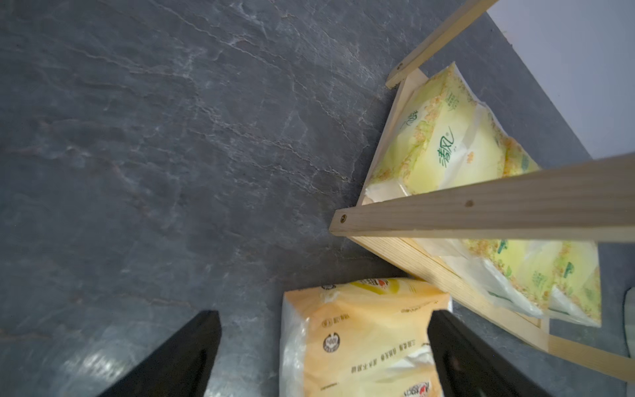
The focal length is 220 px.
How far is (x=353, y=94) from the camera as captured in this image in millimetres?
220

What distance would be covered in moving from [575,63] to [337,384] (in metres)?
0.599

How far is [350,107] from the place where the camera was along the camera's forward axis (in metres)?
0.216

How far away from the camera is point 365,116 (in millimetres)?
223

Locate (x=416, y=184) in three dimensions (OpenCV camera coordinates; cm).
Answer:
(6.8, -0.7, 15.7)

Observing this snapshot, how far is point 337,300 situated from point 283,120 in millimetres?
136

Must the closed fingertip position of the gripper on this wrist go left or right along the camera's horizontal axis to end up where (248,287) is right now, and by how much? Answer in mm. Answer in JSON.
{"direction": "left", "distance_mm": 51}

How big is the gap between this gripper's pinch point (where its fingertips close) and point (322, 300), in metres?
0.051

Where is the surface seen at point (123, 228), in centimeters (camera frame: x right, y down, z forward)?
(-11.8, 1.8, 13.3)

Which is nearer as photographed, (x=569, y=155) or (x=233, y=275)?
(x=233, y=275)

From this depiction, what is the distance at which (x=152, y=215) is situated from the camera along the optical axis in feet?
0.459

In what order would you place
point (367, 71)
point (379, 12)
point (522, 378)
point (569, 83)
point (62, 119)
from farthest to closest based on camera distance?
point (569, 83)
point (379, 12)
point (367, 71)
point (62, 119)
point (522, 378)

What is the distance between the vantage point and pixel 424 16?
287 mm

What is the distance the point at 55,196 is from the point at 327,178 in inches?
6.66

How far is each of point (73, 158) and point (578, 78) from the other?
2.269 ft

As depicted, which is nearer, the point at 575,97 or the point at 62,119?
the point at 62,119

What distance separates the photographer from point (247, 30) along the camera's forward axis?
0.183m

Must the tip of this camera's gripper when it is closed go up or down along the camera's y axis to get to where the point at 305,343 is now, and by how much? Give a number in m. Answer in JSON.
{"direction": "down", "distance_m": 0.032}

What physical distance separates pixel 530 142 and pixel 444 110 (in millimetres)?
311

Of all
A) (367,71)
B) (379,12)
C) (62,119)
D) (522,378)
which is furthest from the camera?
(379,12)

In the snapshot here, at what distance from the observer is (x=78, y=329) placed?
0.120 m

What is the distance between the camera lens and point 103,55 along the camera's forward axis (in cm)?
14.1

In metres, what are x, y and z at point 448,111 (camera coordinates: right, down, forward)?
(0.103, -0.063, 0.179)

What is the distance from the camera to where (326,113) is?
0.204m

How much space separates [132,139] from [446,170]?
0.219 metres

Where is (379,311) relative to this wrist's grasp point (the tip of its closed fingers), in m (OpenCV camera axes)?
(0.042, 0.025, 0.060)

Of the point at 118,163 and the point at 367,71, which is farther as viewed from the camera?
the point at 367,71
